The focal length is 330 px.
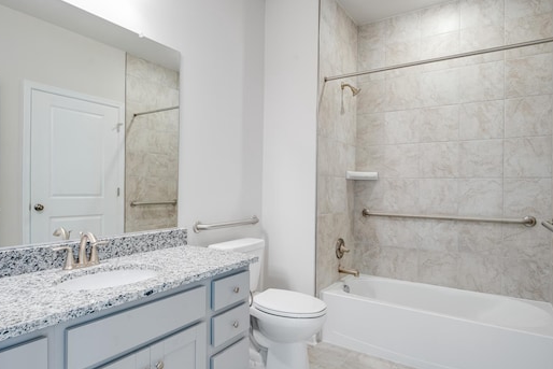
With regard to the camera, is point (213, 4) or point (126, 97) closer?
point (126, 97)

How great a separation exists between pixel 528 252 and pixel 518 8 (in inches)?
71.3

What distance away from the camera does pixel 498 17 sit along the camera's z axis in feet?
8.33

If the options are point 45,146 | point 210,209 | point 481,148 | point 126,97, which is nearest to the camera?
point 45,146

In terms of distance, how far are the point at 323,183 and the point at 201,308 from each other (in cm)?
142

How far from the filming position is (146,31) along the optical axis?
5.85 feet

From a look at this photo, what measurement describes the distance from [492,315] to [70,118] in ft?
9.63

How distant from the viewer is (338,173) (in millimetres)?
2753

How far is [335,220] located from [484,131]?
1333mm

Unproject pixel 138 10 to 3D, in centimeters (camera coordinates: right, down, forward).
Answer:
(-72, -91, 173)

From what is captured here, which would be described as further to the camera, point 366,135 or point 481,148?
point 366,135

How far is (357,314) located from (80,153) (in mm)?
2001

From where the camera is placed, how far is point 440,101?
2.73m

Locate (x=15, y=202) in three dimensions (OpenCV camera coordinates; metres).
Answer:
(-1.02, 0.07, 1.29)

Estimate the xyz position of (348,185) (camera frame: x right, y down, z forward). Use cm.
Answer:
(64, 1, 294)

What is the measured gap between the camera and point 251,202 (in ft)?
8.34

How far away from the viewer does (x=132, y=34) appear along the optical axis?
171 cm

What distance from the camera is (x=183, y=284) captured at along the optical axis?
1.30 meters

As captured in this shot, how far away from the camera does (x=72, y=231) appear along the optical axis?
57.8 inches

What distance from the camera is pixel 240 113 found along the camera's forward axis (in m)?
2.43

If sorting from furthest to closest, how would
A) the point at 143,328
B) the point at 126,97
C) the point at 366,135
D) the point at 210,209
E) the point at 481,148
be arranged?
the point at 366,135 > the point at 481,148 > the point at 210,209 > the point at 126,97 > the point at 143,328

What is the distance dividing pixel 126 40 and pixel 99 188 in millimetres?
768

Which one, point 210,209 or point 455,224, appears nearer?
point 210,209
